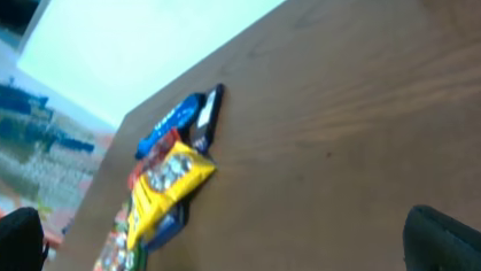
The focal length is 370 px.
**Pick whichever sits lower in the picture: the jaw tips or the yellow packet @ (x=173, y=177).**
the jaw tips

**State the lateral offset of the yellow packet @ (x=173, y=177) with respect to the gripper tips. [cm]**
left: 6.4

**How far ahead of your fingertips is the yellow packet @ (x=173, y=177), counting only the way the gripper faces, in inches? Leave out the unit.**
14.1

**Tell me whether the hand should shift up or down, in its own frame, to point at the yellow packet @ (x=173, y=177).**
down

